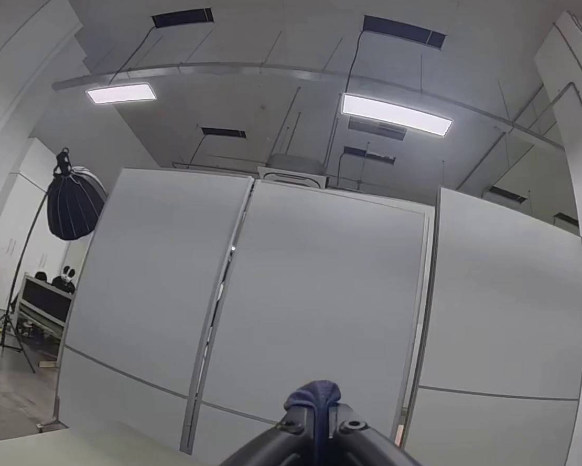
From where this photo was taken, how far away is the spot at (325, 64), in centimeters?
468.0 cm

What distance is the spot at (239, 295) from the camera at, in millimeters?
1453 mm

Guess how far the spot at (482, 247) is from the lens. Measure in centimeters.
143.4 cm

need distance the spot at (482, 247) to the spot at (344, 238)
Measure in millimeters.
794 mm

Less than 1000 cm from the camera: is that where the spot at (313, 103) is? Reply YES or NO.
YES

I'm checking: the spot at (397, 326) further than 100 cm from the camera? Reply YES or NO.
YES

